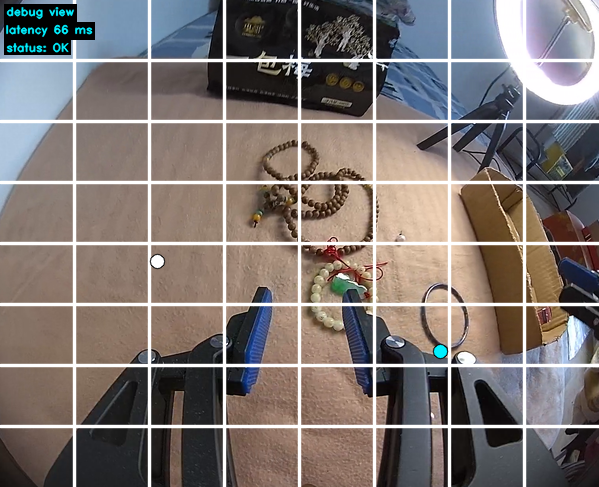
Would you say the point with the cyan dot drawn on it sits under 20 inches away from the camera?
Yes
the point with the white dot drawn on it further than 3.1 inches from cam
Yes
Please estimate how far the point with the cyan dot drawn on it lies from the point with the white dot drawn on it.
Best guess: 10.1 inches.
